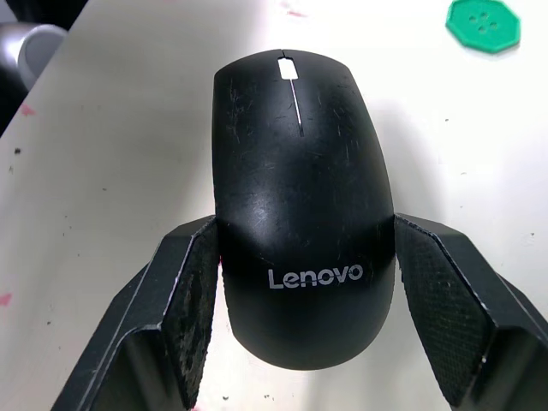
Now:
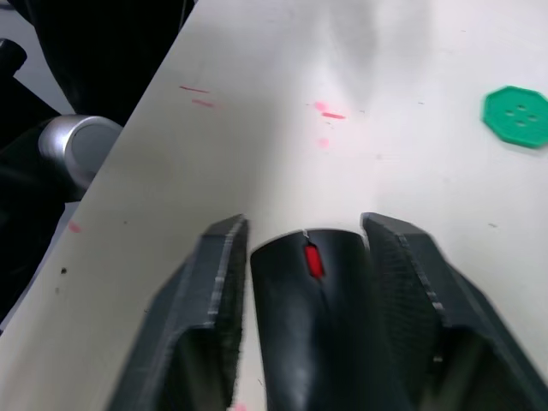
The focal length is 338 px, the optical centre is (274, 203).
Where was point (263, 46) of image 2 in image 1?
out of view
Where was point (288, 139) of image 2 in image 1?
[254, 35]
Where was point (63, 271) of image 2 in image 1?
[17, 151]
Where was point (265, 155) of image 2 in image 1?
[230, 48]
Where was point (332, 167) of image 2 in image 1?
hidden
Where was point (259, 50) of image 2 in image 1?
out of view
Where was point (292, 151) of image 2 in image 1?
[258, 46]
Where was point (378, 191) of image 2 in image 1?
hidden
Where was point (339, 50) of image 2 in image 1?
out of view
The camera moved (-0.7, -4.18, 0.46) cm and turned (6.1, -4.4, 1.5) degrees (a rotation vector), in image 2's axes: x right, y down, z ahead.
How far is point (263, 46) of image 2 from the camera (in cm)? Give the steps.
Same point in image 1: out of view, so can't triangulate
Depth ≈ 25.6 cm
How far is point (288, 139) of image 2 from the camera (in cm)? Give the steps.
Same point in image 1: (254, 35)
Lens distortion: small
Without the rotation = (254, 35) rotated by (-6.1, 4.4, -1.5) degrees = (277, 78)
Shift in y = 78 - 139 = -61 px
Pixels from centre = 78 - 203 = -125 px
Depth = (focal length × move down - pixels from centre × move ahead) / shift = (338 × (-4.18) - (-125) × 0.46) / (-61) = (-1412.84 - (-57.5)) / (-61) = -1355.34 / (-61) = 22.2 cm
